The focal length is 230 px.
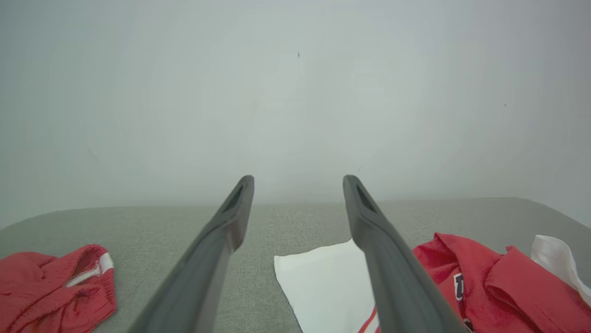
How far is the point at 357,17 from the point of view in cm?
42.9

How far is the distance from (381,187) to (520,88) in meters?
0.44

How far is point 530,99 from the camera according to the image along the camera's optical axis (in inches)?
22.50

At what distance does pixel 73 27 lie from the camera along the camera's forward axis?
1.161ft

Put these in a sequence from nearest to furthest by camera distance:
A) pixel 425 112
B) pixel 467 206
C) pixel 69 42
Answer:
pixel 69 42, pixel 467 206, pixel 425 112

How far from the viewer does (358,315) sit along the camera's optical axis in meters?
0.20

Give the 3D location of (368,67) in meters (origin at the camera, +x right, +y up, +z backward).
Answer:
(0.156, 0.191, -0.467)

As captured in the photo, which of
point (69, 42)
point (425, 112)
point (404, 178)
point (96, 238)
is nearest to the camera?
point (96, 238)

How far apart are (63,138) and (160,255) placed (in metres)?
0.36

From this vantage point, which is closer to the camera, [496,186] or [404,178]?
[404,178]

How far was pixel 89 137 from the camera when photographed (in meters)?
0.42

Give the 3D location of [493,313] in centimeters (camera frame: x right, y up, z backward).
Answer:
(16.4, -12.6, -17.3)

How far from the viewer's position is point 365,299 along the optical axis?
0.22 meters

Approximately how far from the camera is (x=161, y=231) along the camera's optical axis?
29.1cm

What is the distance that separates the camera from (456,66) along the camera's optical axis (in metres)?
0.50

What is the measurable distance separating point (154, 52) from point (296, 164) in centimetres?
34.6

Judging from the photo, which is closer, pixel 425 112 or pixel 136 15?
pixel 136 15

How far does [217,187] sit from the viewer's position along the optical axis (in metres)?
0.50

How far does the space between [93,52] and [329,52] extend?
420 millimetres

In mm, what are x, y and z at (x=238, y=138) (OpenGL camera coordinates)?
(-114, 44, -472)

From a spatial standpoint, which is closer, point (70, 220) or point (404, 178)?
point (70, 220)

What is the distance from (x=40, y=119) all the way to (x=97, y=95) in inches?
4.62

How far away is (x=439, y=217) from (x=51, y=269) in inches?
20.33
